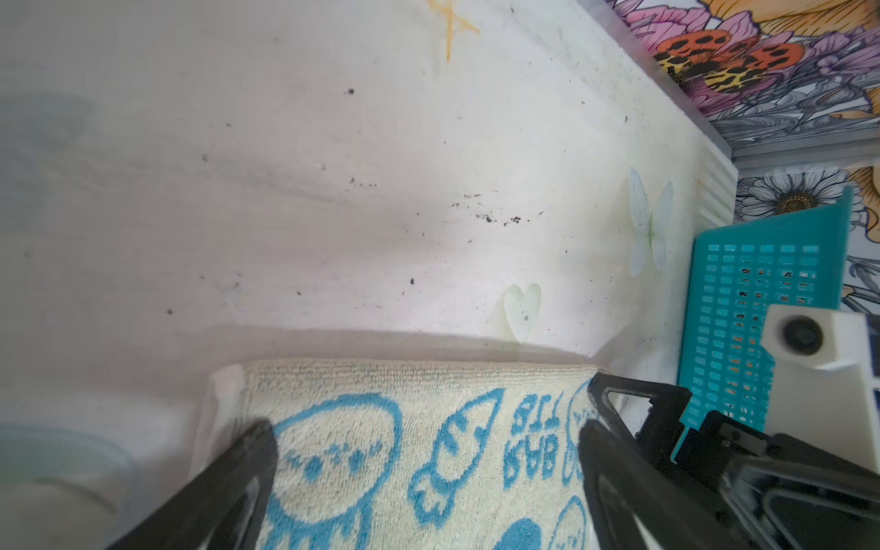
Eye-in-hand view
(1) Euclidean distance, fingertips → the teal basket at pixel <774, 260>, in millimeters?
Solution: Distance is 386 millimeters.
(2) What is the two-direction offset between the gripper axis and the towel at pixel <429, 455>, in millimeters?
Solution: You'd move 1 millimeter right and 40 millimeters down.
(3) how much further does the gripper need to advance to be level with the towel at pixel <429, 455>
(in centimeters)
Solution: Approx. 2.3 centimeters.
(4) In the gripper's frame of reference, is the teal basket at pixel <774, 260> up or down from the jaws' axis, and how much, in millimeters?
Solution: Shift 40 millimeters down.
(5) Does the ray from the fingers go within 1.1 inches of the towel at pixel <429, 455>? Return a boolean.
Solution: False
